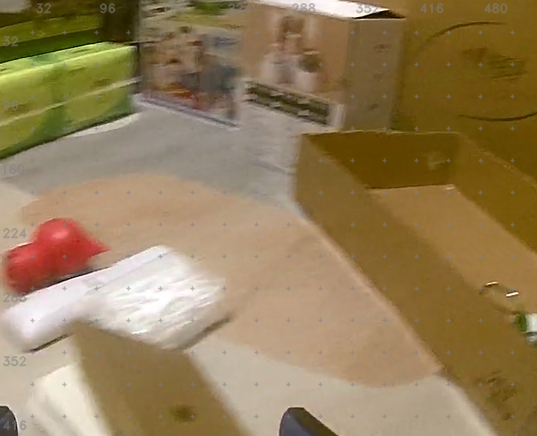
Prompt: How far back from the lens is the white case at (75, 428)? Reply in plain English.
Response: Close to 9.3 in.

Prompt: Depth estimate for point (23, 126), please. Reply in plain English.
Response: I'd say 22.7 in.

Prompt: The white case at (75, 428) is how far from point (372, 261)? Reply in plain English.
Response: Just about 10.2 in.

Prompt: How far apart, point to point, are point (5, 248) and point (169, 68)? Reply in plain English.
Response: Looks like 16.0 in.

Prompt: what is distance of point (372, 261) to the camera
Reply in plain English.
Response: Close to 16.7 in.

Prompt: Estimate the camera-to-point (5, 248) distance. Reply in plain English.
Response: 16.2 in from the camera.

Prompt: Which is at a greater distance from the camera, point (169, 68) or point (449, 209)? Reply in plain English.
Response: Point (169, 68) is further away.

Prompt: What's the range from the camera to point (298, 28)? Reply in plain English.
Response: 21.0 in, roughly.

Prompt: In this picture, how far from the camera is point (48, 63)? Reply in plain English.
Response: Roughly 23.3 in from the viewpoint.

